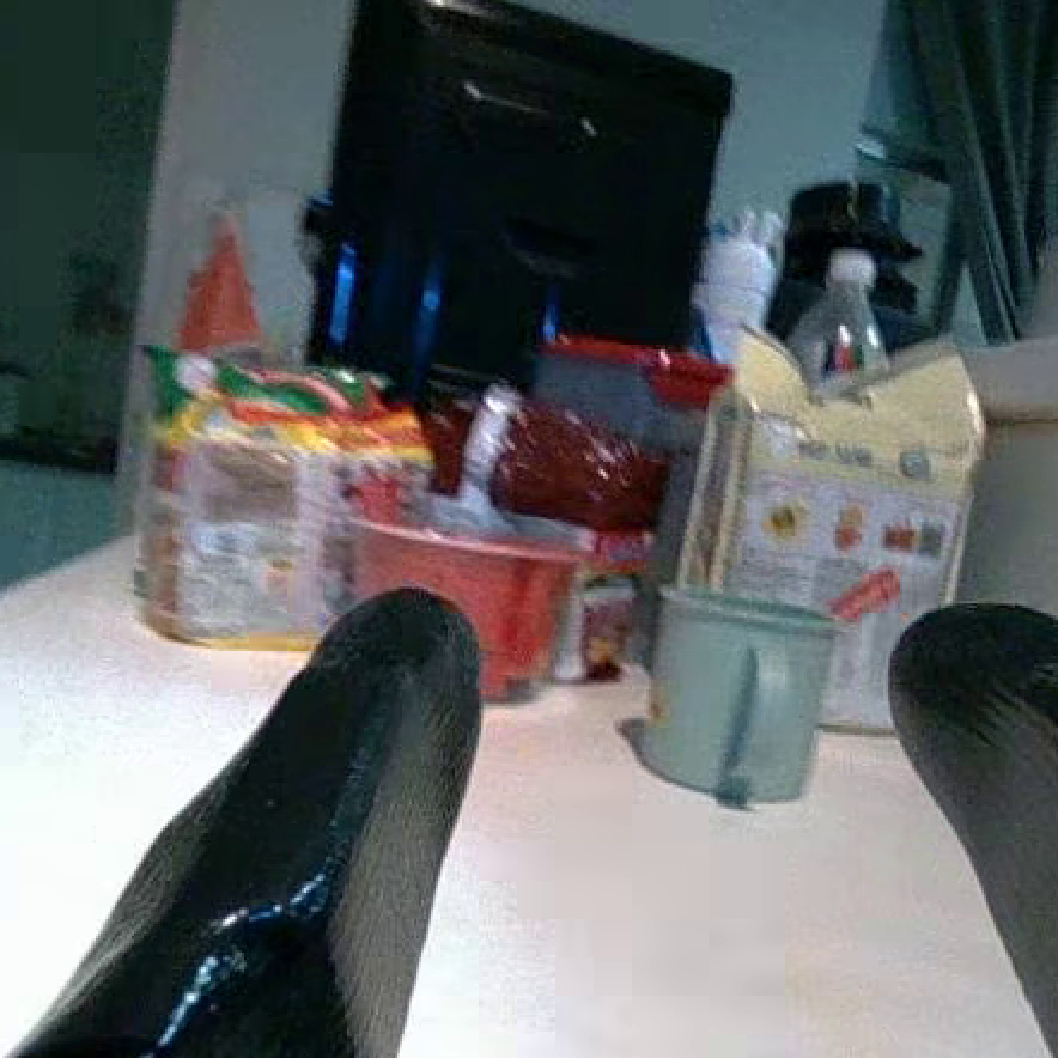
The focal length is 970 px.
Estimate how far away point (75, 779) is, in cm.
30.3
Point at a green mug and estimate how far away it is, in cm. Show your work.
Position in the image: (740, 664)
Edge pixels: (653, 686), (820, 715)
Apparent size = sqrt((820 - 653)^2 + (715 - 686)^2) = 169 px
Physical size: about 7.5 cm
Distance = focal length * physical size / apparent size = 970 * 7.5 / 169 = 43.0 cm
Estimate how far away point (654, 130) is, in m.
0.758
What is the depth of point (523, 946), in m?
0.244
